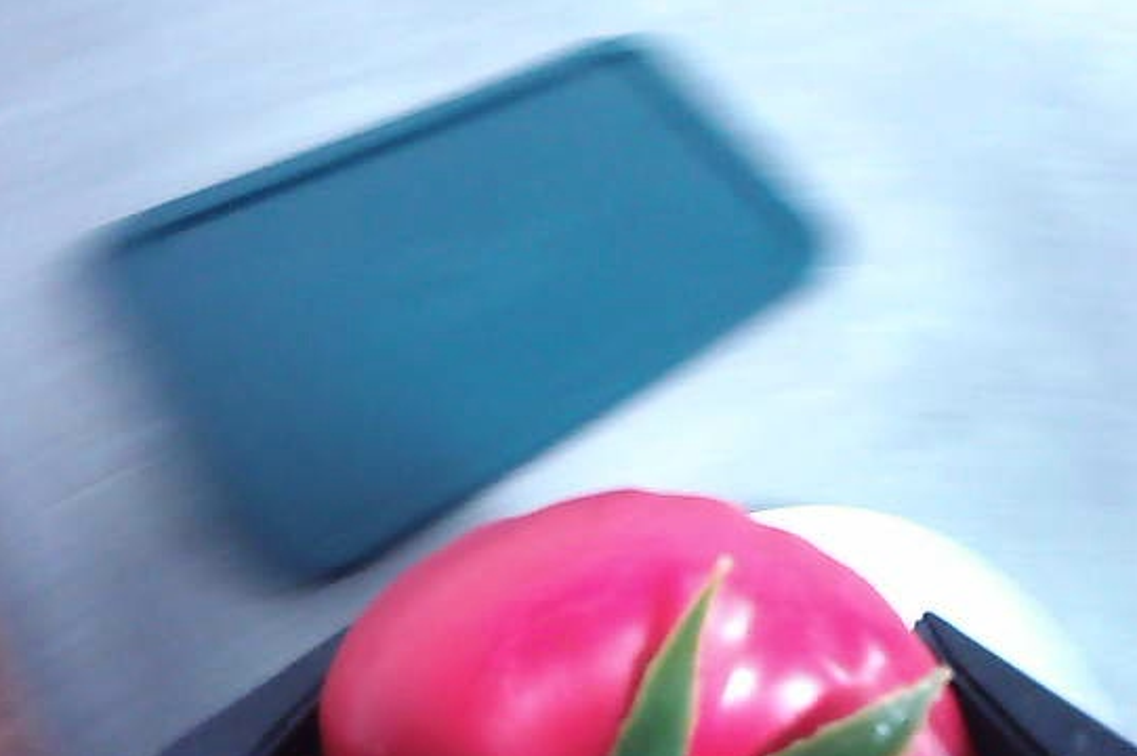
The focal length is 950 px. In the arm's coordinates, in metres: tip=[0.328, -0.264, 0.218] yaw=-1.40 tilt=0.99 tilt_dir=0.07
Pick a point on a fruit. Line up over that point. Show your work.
Fruit: at (654, 710)
Spot straight below the gripper: (656, 645)
Offset right in the image ≈ -0.004 m
Offset up in the image ≈ -0.018 m
Image right, in the arm's axes = (cos(yaw), sin(yaw)) = (cos(-1.40), sin(-1.40)) = (0.170, -0.985)
Image up, in the arm's axes = (-sin(yaw), cos(yaw)) = (0.985, 0.170)
Move = offset right × image right + offset up × image up = -0.004 × (0.170, -0.985) + (-0.018) × (0.985, 0.170) = (-0.018, 0.001) m
Goal = tip + move = (0.328, -0.264) + (-0.018, 0.001) = (0.310, -0.263) m
Length of the move = √((-0.018)² + 0.001²) = 0.018 m
Lined up before the move (within 0.02 m)? 0.018 < 0.02, so yes
